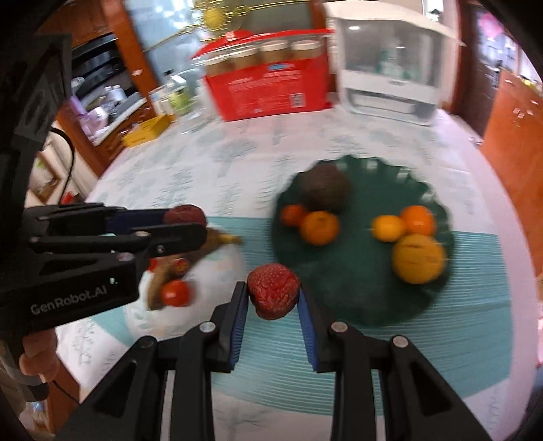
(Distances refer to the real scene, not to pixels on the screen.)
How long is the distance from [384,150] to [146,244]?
39.3cm

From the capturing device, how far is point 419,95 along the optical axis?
28.7 centimetres

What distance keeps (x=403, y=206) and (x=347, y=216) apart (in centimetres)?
8.6

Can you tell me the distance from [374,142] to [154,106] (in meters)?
0.773

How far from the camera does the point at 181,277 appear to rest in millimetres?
255

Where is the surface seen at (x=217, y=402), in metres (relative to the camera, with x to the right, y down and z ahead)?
(-0.060, 0.183, 0.164)

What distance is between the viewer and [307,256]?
0.761ft

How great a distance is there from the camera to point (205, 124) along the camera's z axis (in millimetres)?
519

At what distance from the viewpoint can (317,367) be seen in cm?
6.5

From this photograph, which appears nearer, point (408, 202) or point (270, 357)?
point (270, 357)

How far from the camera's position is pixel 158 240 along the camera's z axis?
0.100 metres

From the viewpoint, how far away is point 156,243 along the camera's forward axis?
0.318 ft

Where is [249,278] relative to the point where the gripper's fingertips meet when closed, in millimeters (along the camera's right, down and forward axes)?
(-14, -11, -14)

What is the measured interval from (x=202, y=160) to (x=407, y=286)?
0.424m

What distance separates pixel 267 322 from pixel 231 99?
48.3 centimetres

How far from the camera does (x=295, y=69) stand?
1.131ft

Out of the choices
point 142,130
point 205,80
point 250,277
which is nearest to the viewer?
point 250,277

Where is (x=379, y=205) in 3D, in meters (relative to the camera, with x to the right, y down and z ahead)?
(0.144, -0.038, 0.251)

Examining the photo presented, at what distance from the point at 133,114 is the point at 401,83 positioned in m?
1.830

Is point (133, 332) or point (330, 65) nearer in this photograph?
point (133, 332)

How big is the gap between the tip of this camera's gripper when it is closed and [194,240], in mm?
60

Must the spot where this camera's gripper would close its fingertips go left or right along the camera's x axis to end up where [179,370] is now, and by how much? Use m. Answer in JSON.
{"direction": "left", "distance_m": 0.032}

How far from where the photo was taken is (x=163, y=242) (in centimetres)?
10.1

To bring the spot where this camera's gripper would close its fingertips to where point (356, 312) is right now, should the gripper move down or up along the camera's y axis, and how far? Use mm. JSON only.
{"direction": "down", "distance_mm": 40}

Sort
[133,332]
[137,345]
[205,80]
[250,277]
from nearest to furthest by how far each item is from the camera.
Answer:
1. [137,345]
2. [250,277]
3. [133,332]
4. [205,80]

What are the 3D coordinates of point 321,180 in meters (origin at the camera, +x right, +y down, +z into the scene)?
(0.057, -0.061, 0.229)

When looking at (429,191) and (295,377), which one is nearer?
(295,377)
